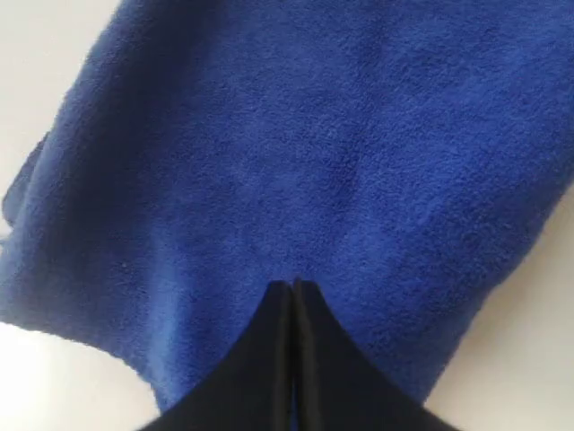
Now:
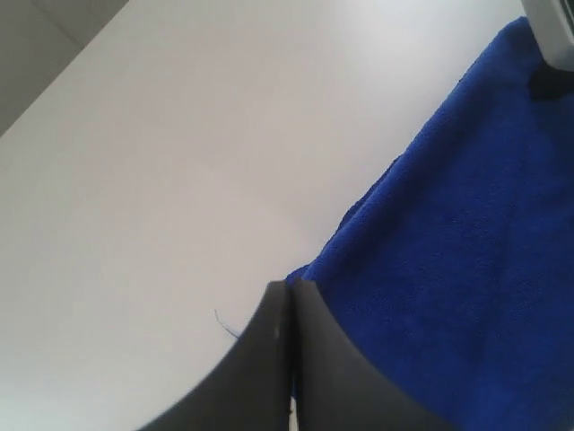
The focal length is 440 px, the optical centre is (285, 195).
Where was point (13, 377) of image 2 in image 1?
out of view
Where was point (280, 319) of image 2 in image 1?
on the gripper
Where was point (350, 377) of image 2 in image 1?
on the gripper
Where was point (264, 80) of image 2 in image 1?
out of view
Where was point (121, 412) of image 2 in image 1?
out of view
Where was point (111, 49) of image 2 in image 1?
out of view
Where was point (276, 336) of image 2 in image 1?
on the gripper
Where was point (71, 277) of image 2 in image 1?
out of view
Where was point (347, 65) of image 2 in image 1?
out of view
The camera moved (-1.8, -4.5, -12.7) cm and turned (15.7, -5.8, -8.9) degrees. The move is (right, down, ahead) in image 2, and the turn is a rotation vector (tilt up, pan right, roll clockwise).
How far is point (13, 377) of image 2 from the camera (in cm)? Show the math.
In image 1: out of view, so can't triangulate
Estimated depth ≈ 34.7 cm
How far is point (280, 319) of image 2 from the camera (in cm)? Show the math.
In image 1: it moves with the camera, so can't triangulate
Estimated depth ≈ 9.3 cm
